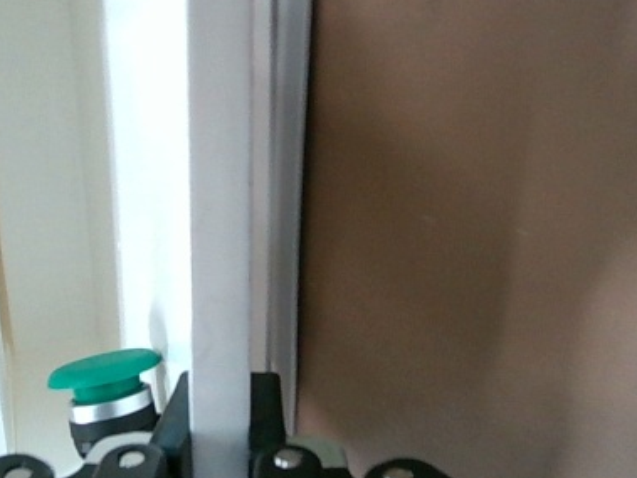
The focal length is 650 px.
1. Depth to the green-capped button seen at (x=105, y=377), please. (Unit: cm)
19.7 centimeters.
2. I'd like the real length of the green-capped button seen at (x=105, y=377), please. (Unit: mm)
32 millimeters.
